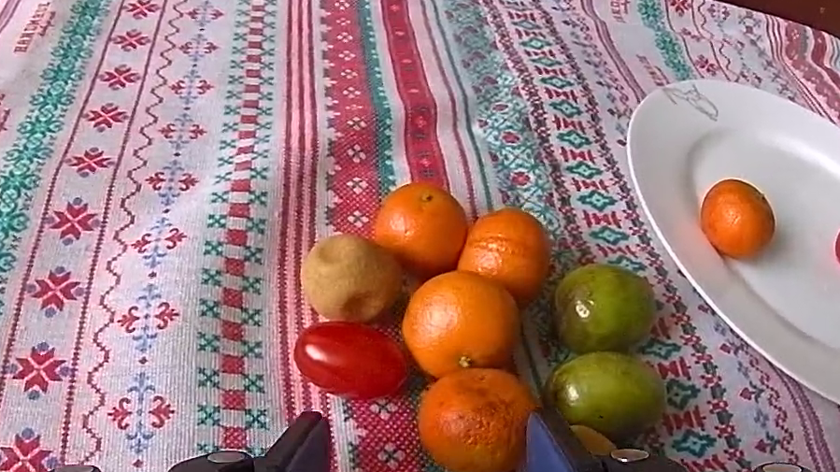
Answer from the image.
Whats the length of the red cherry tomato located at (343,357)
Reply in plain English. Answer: Approximately 31 millimetres.
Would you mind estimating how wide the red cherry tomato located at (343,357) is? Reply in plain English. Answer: Approximately 20 millimetres.
